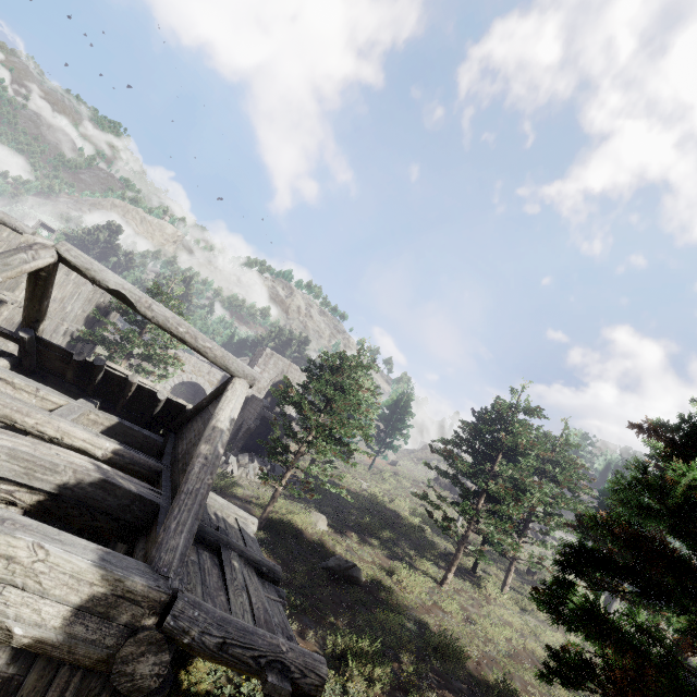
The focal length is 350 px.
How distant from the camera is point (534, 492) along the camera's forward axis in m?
20.1

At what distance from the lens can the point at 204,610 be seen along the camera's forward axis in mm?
4023

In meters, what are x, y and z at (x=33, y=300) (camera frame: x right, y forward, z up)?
(-7.37, 8.15, 1.13)

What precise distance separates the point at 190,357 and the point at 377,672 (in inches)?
1153

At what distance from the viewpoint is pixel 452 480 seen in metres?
20.5

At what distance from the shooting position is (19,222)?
15.1m

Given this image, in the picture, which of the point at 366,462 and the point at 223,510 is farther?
the point at 366,462

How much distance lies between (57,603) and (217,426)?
348 centimetres

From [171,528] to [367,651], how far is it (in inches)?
369

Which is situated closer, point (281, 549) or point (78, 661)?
point (78, 661)

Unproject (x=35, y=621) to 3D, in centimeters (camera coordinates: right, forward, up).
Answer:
(-298, 331, -259)

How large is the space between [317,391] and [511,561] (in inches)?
665

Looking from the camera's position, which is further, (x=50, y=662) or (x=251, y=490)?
(x=251, y=490)

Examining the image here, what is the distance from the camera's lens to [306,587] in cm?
1301

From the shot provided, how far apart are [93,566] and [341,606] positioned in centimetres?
1215

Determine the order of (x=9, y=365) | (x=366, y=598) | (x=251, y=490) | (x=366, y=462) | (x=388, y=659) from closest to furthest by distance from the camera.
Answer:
(x=9, y=365)
(x=388, y=659)
(x=366, y=598)
(x=251, y=490)
(x=366, y=462)

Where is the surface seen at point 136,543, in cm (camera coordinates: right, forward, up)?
(-332, 547, -307)

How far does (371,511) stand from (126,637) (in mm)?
24863

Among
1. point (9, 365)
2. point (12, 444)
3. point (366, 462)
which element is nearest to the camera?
point (12, 444)

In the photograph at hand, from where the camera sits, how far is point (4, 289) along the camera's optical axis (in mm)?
15477

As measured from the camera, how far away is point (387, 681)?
33.4 feet

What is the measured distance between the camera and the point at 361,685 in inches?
375

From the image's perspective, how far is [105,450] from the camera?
7254 millimetres
